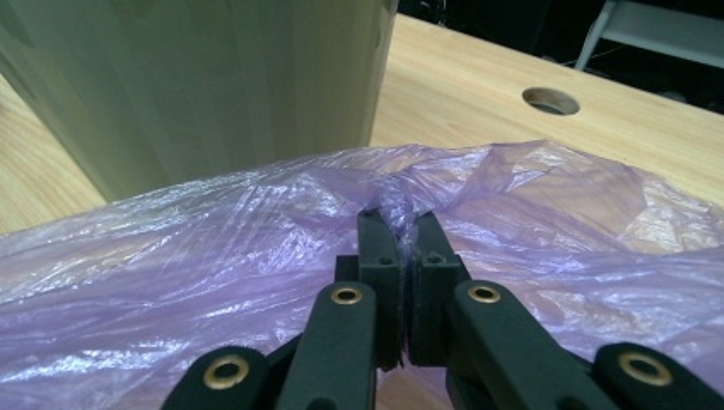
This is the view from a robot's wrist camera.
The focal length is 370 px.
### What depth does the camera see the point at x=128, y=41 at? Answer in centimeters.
11.2

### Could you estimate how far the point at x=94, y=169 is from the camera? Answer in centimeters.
16.0

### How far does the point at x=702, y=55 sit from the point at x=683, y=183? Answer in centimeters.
167.5

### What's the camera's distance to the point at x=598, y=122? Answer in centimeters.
30.9

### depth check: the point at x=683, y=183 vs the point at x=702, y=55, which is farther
point at x=702, y=55

